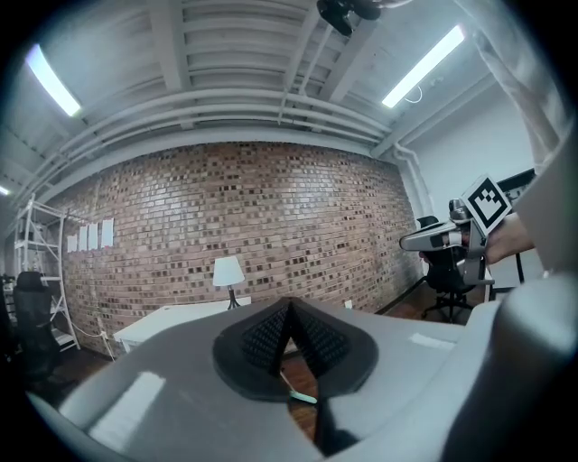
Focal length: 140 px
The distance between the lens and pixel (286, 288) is 121.3 cm.
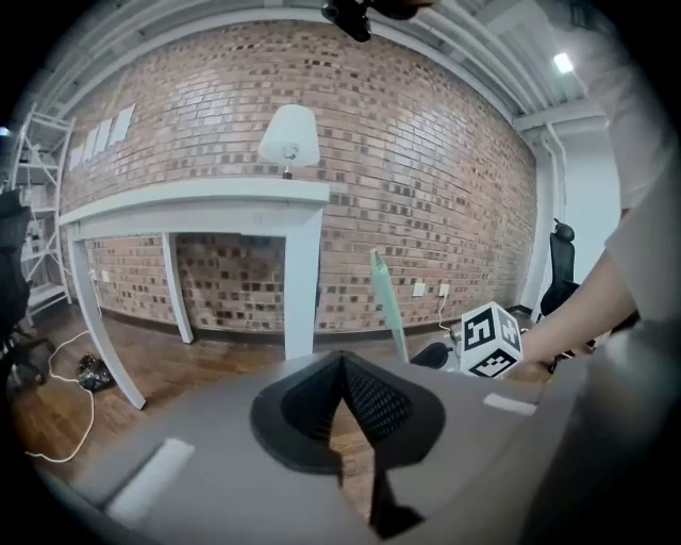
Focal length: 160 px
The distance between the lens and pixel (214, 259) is 72.7 cm.
